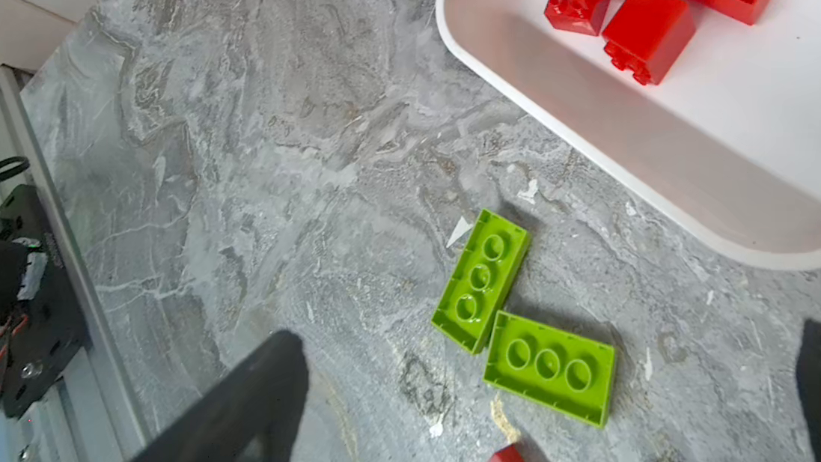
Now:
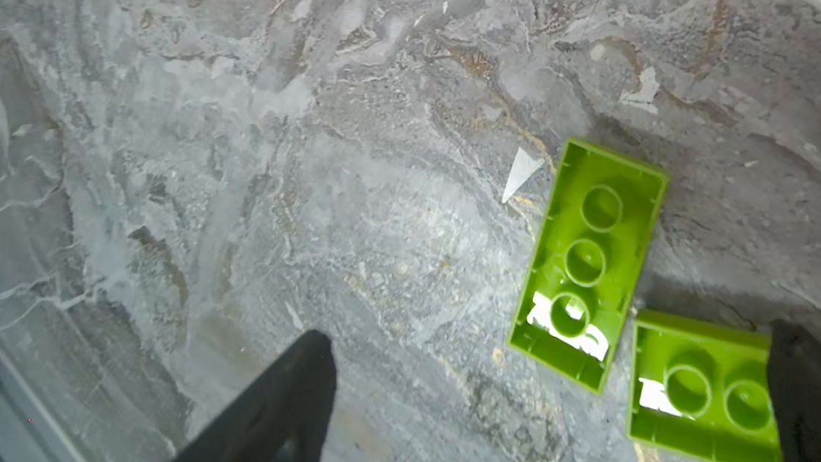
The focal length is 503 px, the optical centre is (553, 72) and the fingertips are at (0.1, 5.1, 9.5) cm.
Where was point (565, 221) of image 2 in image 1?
[474, 254]
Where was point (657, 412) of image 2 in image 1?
[501, 367]
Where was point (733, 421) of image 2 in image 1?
[538, 372]
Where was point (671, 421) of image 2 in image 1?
[508, 373]
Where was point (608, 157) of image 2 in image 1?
[501, 219]
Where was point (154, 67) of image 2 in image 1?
[268, 149]
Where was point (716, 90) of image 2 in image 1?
[564, 195]
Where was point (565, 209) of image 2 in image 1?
[475, 248]
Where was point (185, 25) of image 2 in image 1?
[294, 127]
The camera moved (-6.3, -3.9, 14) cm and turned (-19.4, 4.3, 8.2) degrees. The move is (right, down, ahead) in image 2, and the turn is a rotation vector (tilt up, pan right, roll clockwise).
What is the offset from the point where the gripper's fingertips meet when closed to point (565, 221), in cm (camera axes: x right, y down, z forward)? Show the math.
Match in image 1: (474, 254)
Lens distortion: small, but non-square pixels can throw off triangulation
Estimated depth ≈ 15.3 cm
Right of the camera ≈ 0.4 cm
Down from the camera ≈ 4.2 cm
From the fingertips = (right, down, depth) - fingertips = (0.4, 4.2, 15.3) - (0.1, 5.1, 9.5) = (0.3, -0.9, 5.8) cm
Is that point where the fingertips would close? no
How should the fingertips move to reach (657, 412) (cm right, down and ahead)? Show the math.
Match in image 1: (501, 367)
Lens distortion: small
Without the rotation = (501, 367) rotated by (19.4, -4.3, -8.2) degrees = (498, 178)
Shift in y = 178 - 412 = -234 px
Pixels from centre = 178 - 72 = 106 px
Depth = (focal length * move down - pixels from centre * move ahead) / shift = (503 * (-3.9) - 106 * 14) / (-234) = (-1961.7 - 1484) / (-234) = -3445.7 / (-234) = 14.7 cm
Right of the camera ≈ 3.1 cm
Down from the camera ≈ 9.3 cm
From the fingertips = (right, down, depth) - fingertips = (3.1, 9.3, 14.7) - (0.1, 5.1, 9.5) = (3.0, 4.2, 5.2) cm
Is that point where the fingertips would close? no
